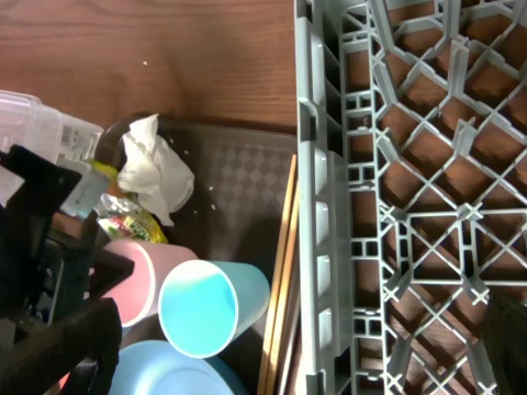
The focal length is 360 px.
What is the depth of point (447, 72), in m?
0.31
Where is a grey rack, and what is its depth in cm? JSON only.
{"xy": [340, 323], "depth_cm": 28.7}
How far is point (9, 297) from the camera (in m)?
0.24
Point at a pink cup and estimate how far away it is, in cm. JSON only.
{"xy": [155, 258], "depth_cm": 31.2}
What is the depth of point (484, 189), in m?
0.29
